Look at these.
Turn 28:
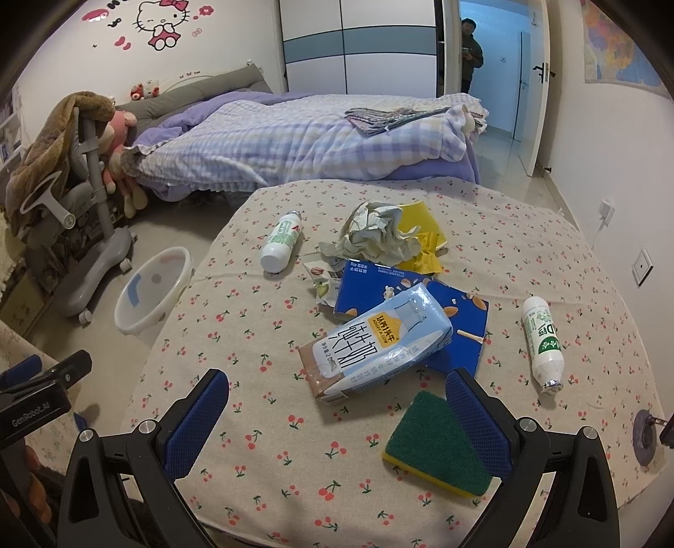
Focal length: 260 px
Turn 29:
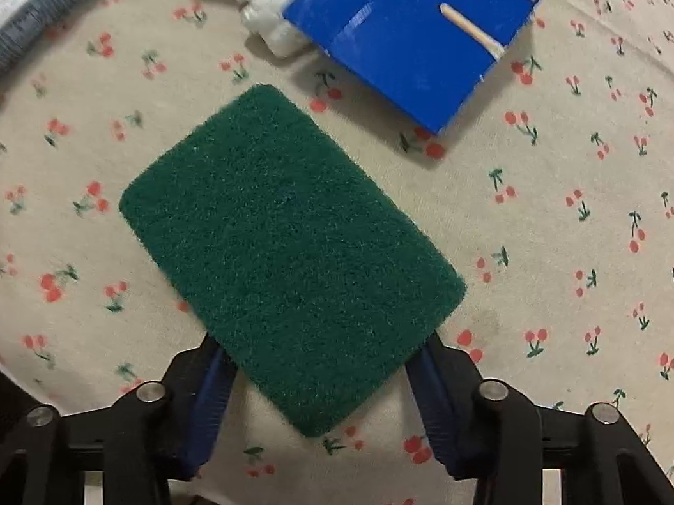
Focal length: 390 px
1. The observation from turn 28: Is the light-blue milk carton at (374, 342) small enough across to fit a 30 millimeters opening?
No.
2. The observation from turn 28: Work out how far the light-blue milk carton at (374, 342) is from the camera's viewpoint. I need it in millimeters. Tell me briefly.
198 millimeters or so.
